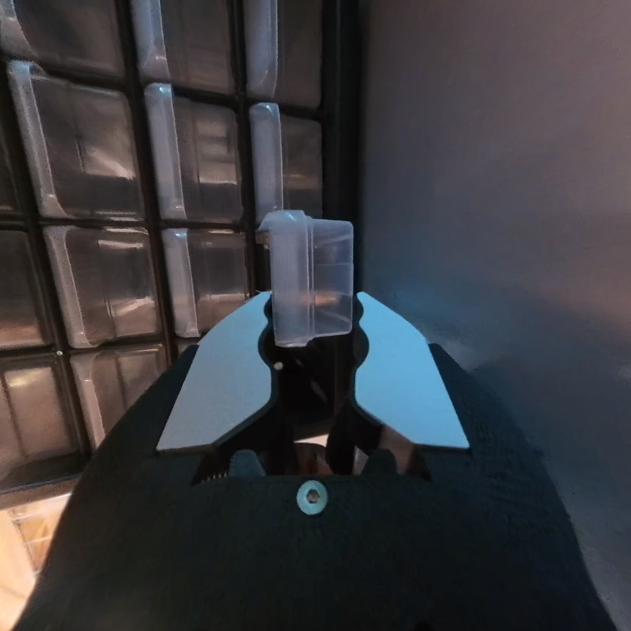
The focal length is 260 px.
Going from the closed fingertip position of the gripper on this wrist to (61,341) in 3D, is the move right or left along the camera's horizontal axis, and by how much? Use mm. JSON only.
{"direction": "left", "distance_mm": 122}

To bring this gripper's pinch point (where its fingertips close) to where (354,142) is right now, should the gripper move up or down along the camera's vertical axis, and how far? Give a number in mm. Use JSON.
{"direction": "up", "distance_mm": 85}

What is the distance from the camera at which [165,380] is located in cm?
7.9

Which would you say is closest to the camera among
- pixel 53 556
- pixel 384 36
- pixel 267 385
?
pixel 53 556

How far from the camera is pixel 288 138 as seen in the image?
14.0 centimetres

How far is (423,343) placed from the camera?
0.304 feet

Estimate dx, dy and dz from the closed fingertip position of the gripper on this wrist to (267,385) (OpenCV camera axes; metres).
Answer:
(-0.013, 0.030, -0.066)

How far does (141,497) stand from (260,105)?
157 mm

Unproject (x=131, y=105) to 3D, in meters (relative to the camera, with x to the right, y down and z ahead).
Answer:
(-0.083, -0.094, 0.119)

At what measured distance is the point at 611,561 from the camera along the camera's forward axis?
0.193 ft

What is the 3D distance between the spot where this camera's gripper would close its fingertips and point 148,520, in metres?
0.111

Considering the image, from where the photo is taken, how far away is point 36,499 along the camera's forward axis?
0.127 m

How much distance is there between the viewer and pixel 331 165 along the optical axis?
146mm

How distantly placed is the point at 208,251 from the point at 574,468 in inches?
6.20

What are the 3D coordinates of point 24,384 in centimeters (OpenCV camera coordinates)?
(-13.9, 3.3, 12.6)

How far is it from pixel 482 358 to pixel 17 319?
194mm

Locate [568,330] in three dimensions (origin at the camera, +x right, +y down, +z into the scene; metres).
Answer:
(0.060, 0.003, 0.063)

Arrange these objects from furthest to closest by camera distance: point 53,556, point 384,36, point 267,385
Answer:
point 384,36 → point 267,385 → point 53,556

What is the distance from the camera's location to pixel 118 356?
0.135 metres

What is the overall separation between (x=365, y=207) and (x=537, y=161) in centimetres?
9.1

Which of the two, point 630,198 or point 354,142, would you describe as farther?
point 354,142

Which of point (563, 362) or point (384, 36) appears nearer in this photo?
point (563, 362)

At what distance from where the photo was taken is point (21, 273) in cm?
11.8

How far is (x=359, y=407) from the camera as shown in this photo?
7.1cm

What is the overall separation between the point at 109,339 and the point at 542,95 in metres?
0.185

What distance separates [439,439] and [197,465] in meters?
0.056
